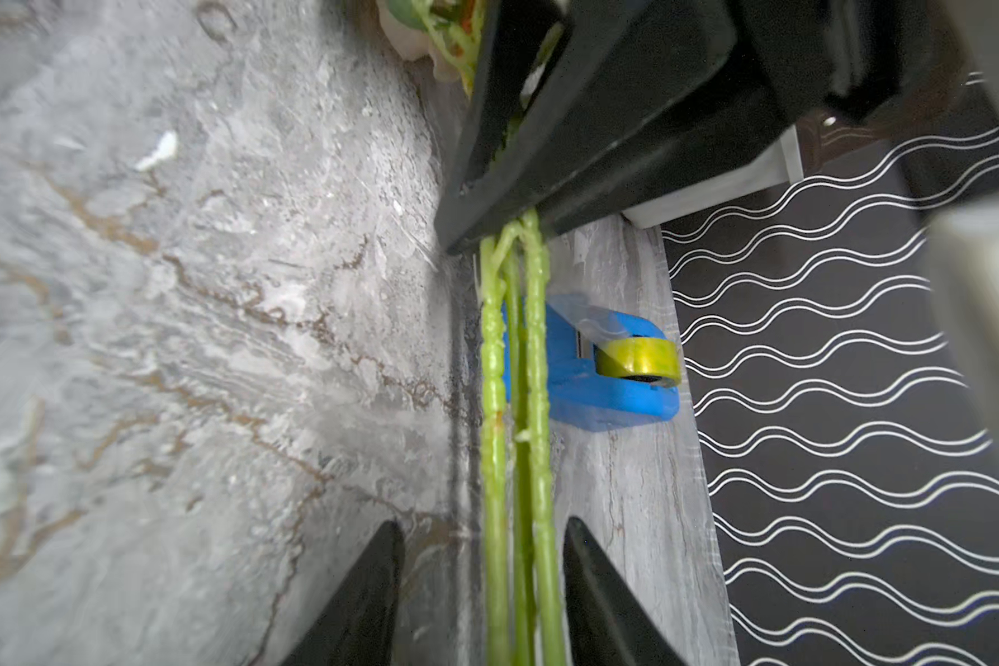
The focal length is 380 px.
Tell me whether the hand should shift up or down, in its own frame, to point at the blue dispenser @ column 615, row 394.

down

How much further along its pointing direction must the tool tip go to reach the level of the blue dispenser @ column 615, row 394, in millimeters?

about 96mm

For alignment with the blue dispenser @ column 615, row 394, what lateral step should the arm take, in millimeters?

right 66mm

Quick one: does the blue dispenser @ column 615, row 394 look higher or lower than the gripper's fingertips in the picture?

higher

